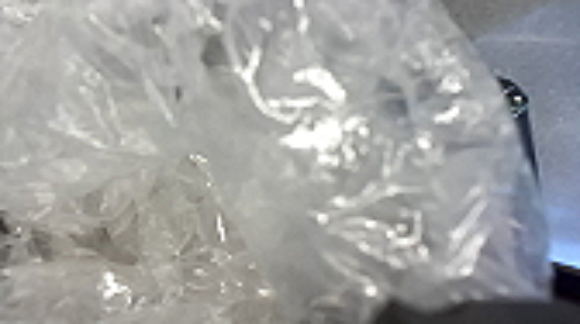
far object point (436,308) vs point (198,277) = point (198,277)
